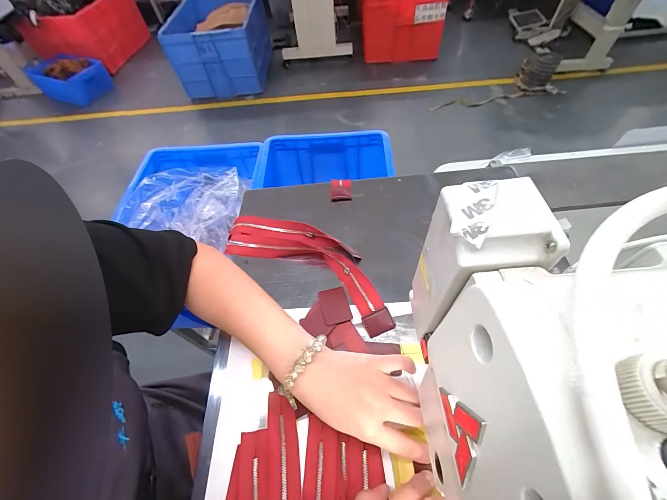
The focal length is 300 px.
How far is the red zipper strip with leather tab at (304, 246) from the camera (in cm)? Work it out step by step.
Edges: (231, 228), (394, 324)
Physical span ≈ 26.4 cm
Span in pixels = √((394 - 231)² + (324 - 228)²) = 189 px
Depth = focal length × physical span / span in pixels = 300 × 26.4 / 189 = 41.9 cm
